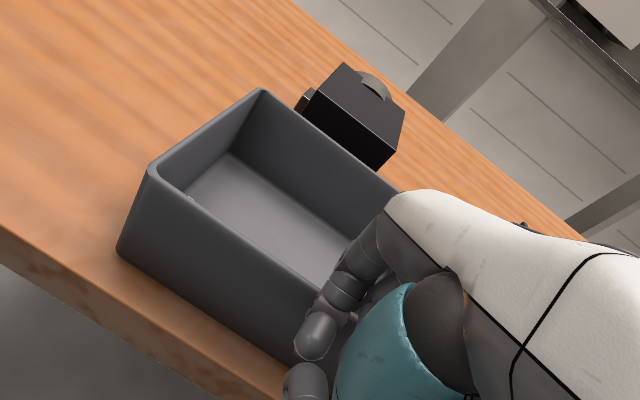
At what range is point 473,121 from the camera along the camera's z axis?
2.346 meters

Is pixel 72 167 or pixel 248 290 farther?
pixel 72 167

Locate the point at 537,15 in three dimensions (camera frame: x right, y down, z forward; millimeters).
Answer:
(1354, -1149, 2280)

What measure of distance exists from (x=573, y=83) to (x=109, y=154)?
8.135 feet

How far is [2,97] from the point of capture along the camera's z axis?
11.93 inches

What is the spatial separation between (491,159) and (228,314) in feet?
8.251

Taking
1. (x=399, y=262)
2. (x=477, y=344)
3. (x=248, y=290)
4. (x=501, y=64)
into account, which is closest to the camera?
(x=477, y=344)

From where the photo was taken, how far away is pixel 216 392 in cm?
29.0

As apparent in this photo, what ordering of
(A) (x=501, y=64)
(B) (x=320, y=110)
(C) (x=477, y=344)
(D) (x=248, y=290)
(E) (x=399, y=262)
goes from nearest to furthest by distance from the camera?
1. (C) (x=477, y=344)
2. (E) (x=399, y=262)
3. (D) (x=248, y=290)
4. (B) (x=320, y=110)
5. (A) (x=501, y=64)

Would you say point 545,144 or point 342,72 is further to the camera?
point 545,144

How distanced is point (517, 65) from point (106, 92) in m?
2.306

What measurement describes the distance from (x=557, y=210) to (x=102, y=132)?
2.845 m

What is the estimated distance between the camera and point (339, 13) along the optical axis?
2.218 meters

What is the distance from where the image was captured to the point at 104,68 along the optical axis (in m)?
0.391

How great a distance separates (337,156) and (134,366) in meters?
0.889

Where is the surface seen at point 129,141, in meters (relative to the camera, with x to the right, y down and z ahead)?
(-0.181, -0.056, 0.348)

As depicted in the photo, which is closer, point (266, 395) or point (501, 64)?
point (266, 395)

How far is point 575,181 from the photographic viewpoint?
237.5 cm

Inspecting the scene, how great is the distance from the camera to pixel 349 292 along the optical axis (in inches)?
7.81

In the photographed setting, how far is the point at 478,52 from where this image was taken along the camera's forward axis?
247.5 centimetres

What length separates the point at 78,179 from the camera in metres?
0.295

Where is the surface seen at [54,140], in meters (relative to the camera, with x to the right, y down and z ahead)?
(-0.221, -0.050, 0.305)

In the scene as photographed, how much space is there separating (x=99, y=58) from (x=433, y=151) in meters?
0.631
